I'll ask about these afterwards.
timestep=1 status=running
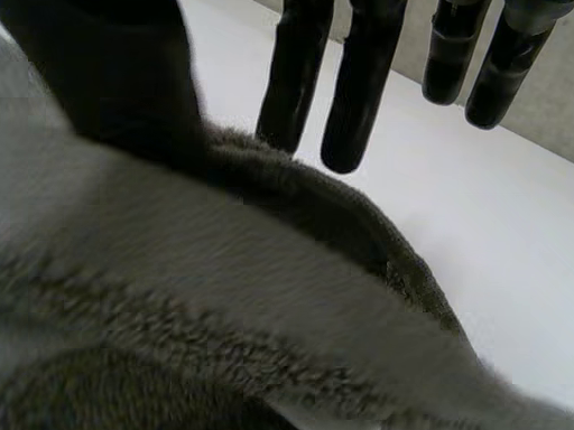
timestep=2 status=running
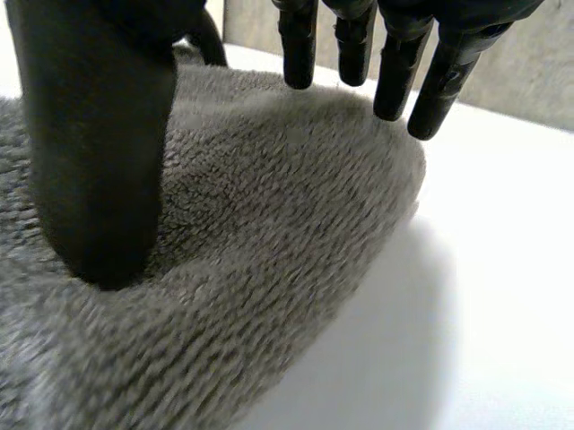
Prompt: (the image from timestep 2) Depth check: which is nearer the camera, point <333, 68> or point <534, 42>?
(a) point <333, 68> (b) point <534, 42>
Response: b

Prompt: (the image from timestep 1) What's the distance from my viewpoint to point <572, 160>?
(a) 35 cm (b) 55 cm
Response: b

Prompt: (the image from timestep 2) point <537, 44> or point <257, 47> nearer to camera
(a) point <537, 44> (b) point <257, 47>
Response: a

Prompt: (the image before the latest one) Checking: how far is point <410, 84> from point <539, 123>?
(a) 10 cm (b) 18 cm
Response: b

